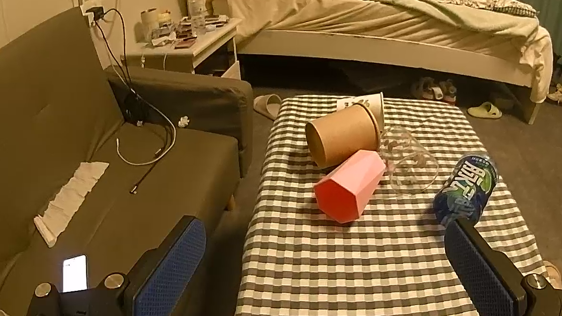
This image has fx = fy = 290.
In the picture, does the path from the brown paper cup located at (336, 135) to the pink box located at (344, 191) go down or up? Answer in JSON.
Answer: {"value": "down"}
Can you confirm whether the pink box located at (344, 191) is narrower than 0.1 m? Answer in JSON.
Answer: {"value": true}
